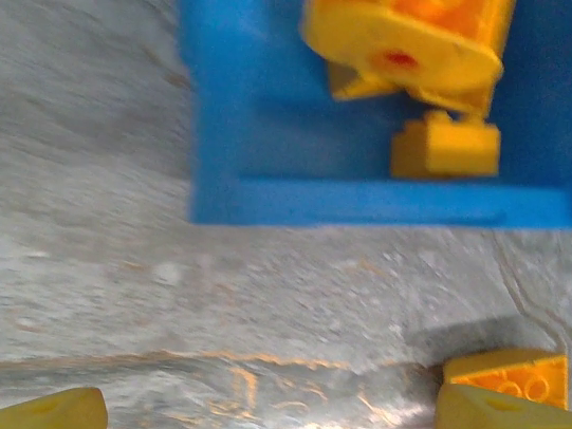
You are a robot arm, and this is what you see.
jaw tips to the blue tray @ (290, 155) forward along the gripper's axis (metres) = 0.117
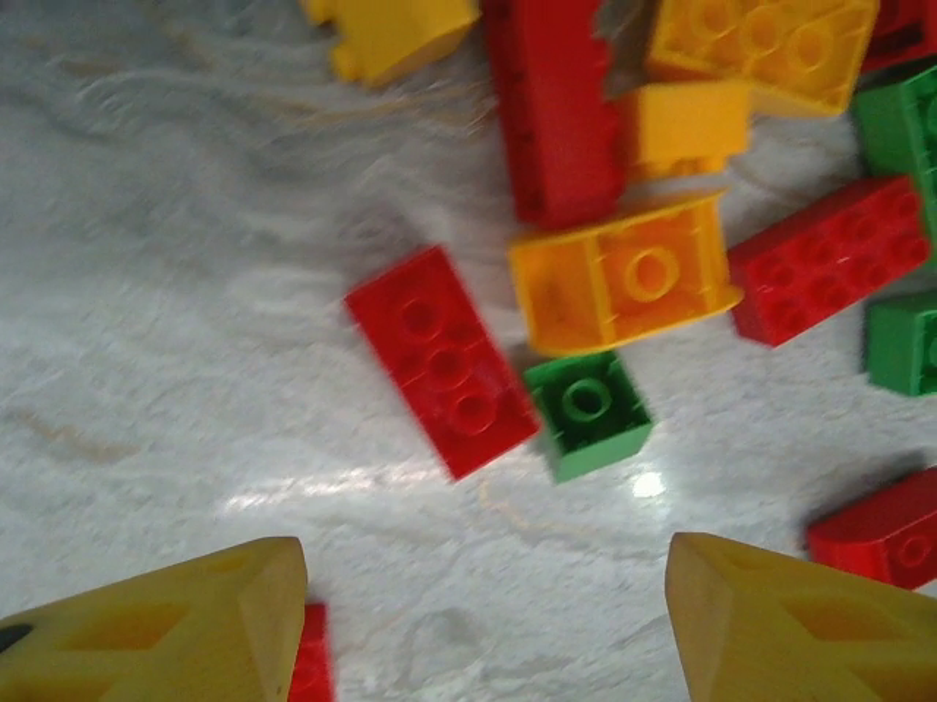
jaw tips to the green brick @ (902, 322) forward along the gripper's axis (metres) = 0.117
